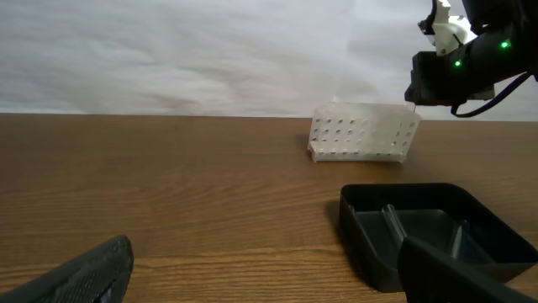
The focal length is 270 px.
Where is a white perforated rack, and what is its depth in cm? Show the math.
Pixel: (361, 131)
Edge pixels: (310, 132), (414, 132)
Span in pixels = 414 - 310 = 104 px
True span ≈ 19.6 cm
Depth = focal length × true span / span in pixels = 270 × 19.6 / 104 = 50.9 cm
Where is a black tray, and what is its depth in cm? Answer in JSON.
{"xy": [434, 205], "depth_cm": 39.0}
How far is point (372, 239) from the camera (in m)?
0.339
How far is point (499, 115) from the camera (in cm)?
75.3
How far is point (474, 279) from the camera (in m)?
0.067
